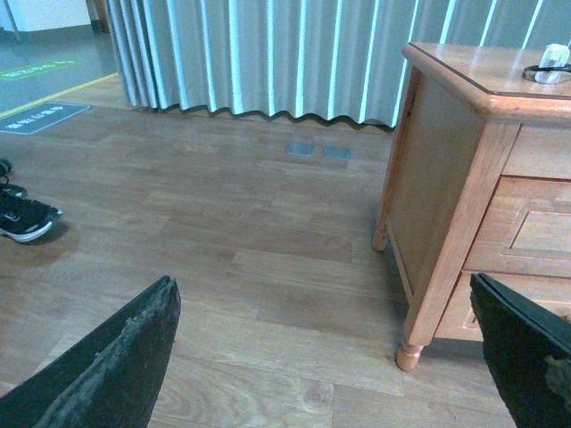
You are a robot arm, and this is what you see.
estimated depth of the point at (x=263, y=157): 5.1 feet.
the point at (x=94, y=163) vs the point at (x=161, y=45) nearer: The point at (x=94, y=163).
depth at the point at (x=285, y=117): 6.7 feet.
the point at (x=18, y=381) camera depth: 2.1 feet.
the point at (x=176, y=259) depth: 3.1 feet.
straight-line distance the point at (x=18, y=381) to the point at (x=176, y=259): 1.3 feet.
